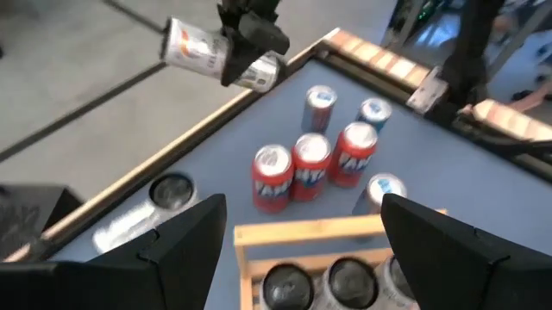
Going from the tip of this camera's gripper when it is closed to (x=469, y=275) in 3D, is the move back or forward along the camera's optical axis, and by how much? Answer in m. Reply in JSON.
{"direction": "back", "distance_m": 0.046}

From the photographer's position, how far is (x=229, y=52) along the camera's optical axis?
0.345 m

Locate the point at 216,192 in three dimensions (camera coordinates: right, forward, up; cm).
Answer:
(-11.3, 50.5, -6.3)

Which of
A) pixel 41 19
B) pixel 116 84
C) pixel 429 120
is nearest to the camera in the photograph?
pixel 429 120

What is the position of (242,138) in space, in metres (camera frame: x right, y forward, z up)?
(-0.075, 0.590, 0.041)

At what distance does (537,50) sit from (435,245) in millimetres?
3245

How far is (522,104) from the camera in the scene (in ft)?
6.155

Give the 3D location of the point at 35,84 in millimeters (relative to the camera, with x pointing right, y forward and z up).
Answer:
(-1482, 1684, 446)

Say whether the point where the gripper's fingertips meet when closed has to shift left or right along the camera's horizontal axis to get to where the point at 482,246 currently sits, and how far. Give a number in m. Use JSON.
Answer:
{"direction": "right", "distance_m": 0.037}

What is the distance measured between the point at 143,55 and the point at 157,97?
1.543 ft

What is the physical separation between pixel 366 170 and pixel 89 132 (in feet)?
5.047

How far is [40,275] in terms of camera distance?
0.035 metres

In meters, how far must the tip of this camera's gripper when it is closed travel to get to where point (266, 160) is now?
0.301

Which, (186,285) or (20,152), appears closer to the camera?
(186,285)

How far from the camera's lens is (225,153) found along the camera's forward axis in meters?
0.563

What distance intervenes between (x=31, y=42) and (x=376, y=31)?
2.566 meters

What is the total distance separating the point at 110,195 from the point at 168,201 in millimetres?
207

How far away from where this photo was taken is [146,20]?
2204 millimetres

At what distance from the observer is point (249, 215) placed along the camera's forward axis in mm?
482

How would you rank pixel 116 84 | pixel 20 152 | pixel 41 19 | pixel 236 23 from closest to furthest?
pixel 236 23 < pixel 20 152 < pixel 116 84 < pixel 41 19

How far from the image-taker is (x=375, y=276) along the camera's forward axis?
0.951 ft

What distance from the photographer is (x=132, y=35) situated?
206.7cm

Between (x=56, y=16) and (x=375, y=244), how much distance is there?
2.821 meters

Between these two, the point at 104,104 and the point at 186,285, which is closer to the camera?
the point at 186,285

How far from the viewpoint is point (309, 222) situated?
0.306 metres

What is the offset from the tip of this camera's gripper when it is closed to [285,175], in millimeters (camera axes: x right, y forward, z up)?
(-1, 293, -6)

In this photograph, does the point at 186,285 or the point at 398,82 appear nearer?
the point at 186,285
